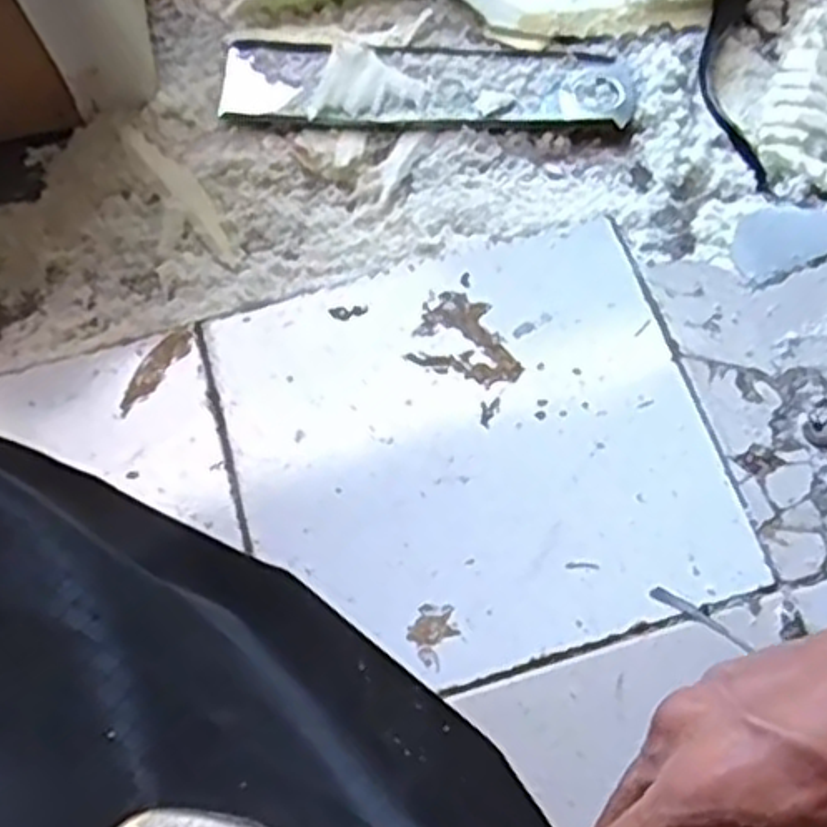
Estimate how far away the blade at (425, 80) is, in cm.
76.7
